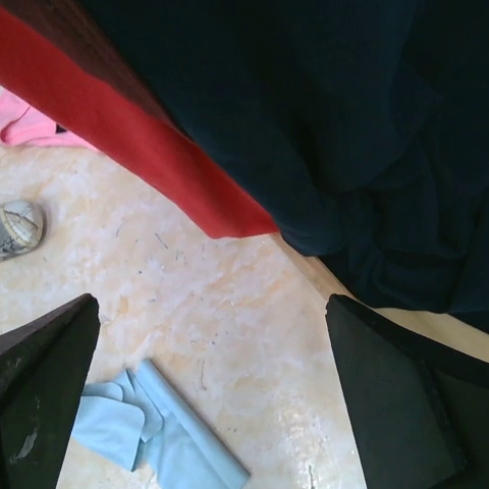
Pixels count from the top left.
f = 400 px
lateral correction for the light blue cloth @ <169, 437> - Left
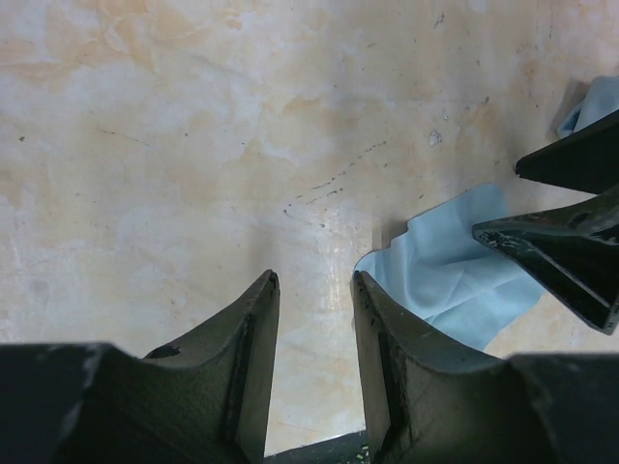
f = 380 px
lateral correction for the light blue cloth @ <465, 289> - Right
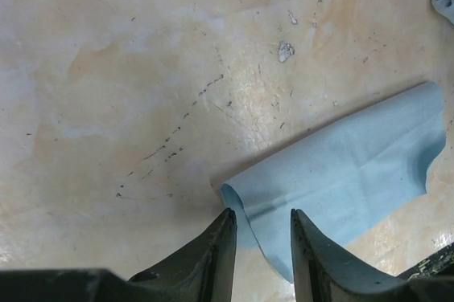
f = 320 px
lateral correction for the light blue cloth @ <349, 174> - Right
